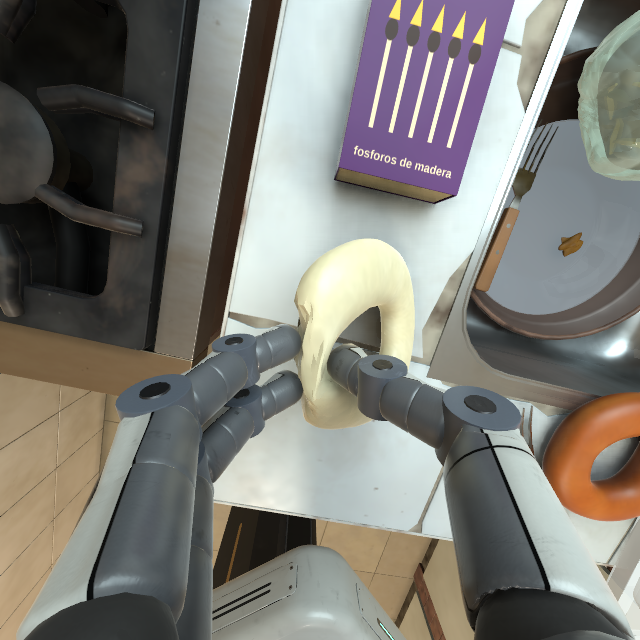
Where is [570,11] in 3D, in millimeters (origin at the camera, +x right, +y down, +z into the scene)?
(142, -175, 155)

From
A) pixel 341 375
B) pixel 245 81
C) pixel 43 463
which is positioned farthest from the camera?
pixel 43 463

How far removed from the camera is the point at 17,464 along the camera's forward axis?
31.03 inches

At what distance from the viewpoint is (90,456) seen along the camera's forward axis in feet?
3.690

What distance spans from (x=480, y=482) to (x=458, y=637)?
5.532ft

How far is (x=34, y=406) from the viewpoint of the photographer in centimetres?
79.8

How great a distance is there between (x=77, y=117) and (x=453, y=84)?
11.11 inches

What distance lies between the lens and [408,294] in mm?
158

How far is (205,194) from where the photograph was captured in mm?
178

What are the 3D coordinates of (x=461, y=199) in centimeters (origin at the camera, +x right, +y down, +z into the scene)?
(9.1, -7.8, 17.7)

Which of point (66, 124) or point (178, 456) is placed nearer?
point (178, 456)

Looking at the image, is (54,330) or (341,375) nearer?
(341,375)

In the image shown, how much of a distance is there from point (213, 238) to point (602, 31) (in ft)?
1.409

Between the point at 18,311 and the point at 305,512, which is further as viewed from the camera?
the point at 305,512

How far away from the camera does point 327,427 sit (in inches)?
5.29

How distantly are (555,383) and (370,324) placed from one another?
0.158 m

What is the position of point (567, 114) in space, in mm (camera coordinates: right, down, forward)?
(260, -216, 287)

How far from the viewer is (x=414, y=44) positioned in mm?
133

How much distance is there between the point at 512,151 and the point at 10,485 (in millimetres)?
1309

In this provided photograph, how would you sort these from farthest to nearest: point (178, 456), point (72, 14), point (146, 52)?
point (72, 14) > point (146, 52) > point (178, 456)

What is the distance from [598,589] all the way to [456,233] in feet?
0.588

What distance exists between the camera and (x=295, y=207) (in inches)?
6.82

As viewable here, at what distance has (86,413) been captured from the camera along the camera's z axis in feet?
3.397
